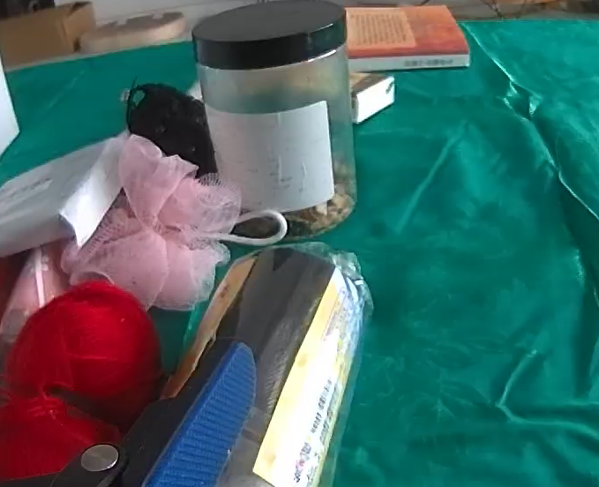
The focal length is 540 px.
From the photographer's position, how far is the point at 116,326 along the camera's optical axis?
0.672 ft

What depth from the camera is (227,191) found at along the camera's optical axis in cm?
28.0

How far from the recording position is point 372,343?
0.760ft

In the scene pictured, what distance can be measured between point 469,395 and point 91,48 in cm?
297.3

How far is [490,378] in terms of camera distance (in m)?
0.20

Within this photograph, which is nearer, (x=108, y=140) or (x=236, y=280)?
(x=236, y=280)

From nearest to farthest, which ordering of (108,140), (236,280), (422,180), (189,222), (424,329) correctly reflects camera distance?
(236,280), (424,329), (189,222), (108,140), (422,180)

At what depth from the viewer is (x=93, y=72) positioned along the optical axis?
592 mm

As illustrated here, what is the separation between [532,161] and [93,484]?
326 millimetres

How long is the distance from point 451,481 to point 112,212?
19.4 cm

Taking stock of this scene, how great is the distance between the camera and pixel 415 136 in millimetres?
373

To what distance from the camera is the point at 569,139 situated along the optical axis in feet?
1.13

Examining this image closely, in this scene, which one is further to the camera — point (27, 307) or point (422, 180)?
point (422, 180)

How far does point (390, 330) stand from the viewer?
236 millimetres

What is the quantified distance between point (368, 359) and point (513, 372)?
6.1cm

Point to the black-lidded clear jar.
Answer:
(274, 118)

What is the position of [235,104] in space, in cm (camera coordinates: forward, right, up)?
(25.6, -3.2, 6.6)

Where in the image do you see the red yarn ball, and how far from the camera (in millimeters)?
(86, 343), 194 millimeters

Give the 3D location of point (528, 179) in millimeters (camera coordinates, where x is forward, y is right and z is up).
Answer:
(313, 141, 39)
